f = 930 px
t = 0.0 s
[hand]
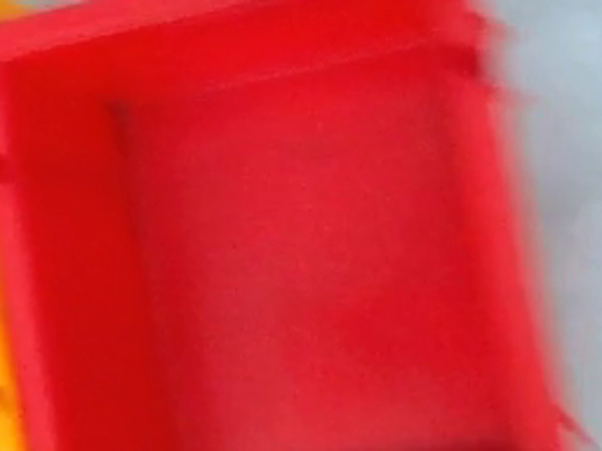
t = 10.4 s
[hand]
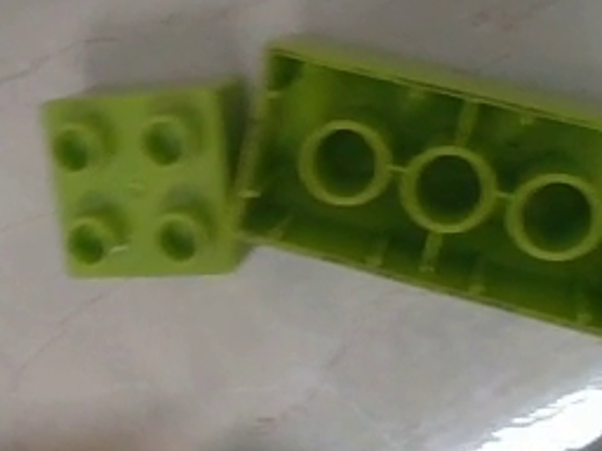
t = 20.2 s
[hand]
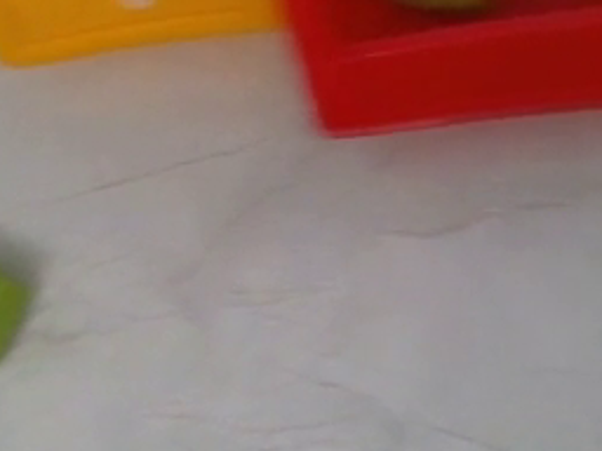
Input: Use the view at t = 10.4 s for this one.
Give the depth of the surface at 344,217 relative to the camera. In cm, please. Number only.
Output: 15.2
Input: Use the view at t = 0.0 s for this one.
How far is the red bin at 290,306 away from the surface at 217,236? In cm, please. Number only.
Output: 3.1
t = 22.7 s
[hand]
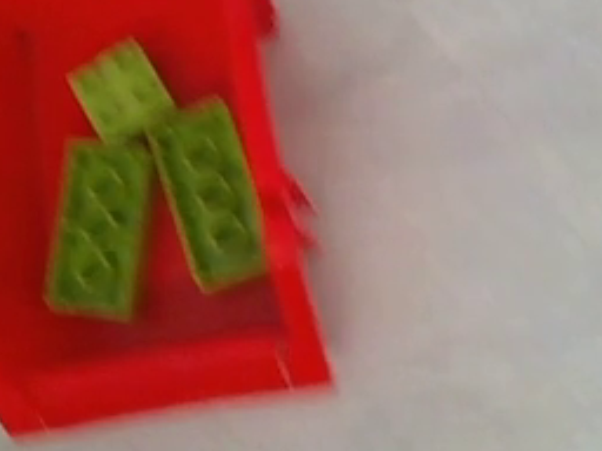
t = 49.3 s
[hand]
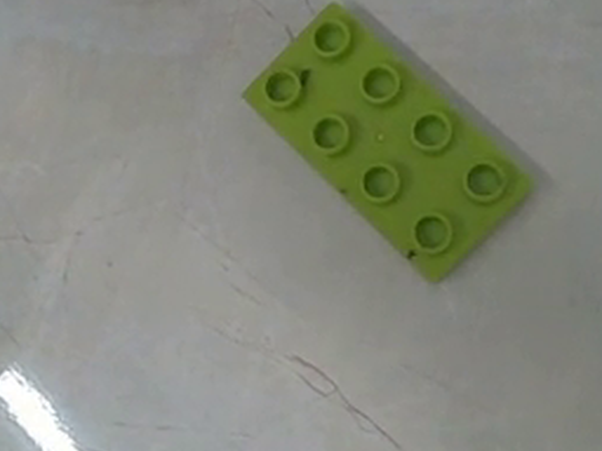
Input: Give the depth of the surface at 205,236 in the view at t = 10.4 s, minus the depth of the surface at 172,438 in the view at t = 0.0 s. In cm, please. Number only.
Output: -13.0
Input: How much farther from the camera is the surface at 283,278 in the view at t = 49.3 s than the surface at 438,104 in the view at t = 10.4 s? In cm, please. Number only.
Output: 7.9
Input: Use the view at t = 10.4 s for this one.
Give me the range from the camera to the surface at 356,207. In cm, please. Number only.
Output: 15.3
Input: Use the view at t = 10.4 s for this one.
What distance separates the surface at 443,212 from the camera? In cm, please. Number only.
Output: 14.4
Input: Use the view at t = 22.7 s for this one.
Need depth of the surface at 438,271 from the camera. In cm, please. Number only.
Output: 34.7
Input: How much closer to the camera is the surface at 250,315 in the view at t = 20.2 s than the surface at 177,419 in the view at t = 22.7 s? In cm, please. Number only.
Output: 5.2
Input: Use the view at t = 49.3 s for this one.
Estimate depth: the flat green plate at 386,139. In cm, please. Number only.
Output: 21.2
